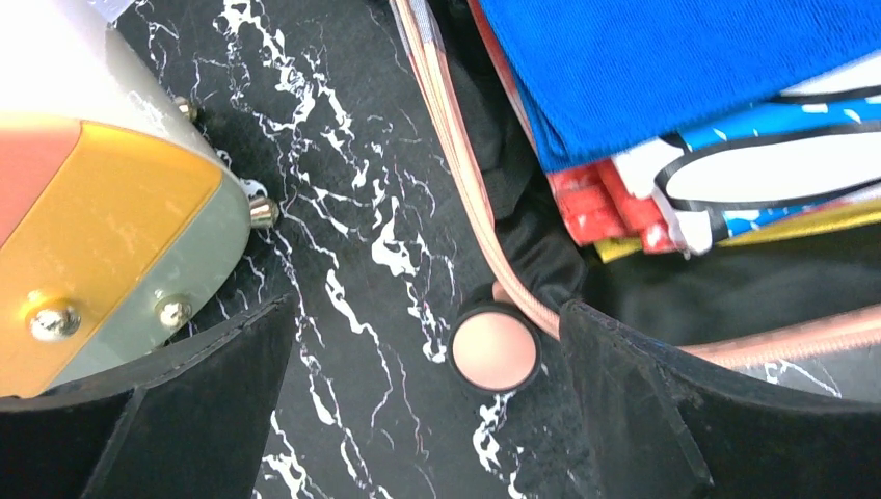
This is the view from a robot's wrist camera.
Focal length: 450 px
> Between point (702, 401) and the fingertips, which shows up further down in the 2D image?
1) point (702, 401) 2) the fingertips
1
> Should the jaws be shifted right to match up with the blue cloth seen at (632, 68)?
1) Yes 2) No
1
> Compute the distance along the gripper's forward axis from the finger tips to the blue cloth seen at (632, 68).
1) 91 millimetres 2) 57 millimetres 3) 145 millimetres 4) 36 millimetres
1
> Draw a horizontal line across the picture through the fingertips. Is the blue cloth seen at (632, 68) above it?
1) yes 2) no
1
